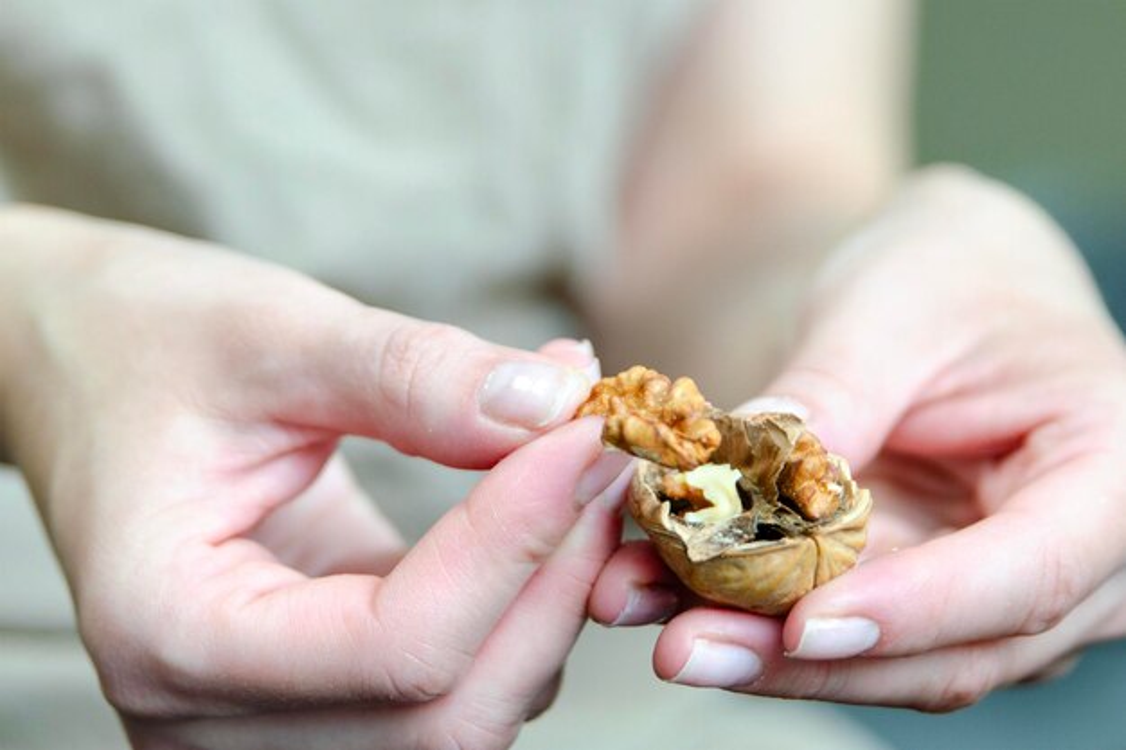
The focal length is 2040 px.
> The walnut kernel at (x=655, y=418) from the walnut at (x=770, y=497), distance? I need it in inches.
Close to 1.1 inches.
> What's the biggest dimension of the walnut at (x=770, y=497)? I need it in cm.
close to 4.4 centimetres
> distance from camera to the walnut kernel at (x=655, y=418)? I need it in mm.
Roughly 290 millimetres from the viewpoint.
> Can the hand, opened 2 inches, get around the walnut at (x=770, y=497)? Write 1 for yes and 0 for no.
1
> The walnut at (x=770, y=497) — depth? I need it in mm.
Approximately 308 millimetres.
